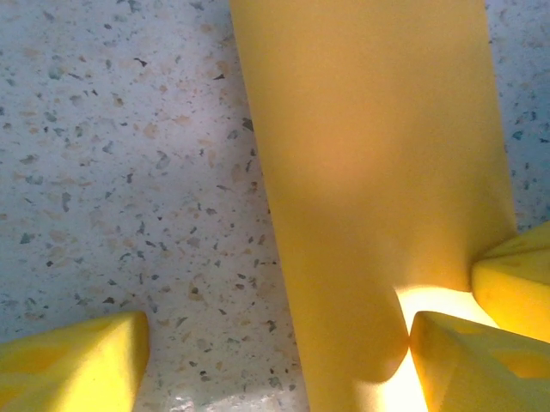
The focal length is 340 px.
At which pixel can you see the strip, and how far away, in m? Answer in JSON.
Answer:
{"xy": [370, 172], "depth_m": 0.102}

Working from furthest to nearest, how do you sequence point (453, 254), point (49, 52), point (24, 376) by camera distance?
point (453, 254)
point (49, 52)
point (24, 376)

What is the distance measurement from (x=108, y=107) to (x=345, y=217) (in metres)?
0.073

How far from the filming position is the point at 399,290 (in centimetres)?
10.4

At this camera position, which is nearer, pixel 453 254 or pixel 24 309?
pixel 24 309

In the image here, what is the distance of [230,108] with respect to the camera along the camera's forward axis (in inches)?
3.84

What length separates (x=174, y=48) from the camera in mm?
93

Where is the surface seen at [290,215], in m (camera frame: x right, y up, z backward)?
(0.005, -0.003, -0.096)

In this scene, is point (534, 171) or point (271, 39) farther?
point (534, 171)

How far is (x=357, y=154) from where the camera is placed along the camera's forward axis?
10.0 centimetres

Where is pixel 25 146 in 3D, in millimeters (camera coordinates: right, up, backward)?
(-65, 15, -86)

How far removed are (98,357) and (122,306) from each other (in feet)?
0.078

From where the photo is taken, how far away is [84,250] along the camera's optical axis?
0.090 meters

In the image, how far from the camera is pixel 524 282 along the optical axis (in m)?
0.091

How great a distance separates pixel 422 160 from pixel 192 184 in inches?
2.86

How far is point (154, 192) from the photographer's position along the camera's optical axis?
9.4 cm

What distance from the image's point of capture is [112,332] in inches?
2.99

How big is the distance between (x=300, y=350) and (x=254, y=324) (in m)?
0.016
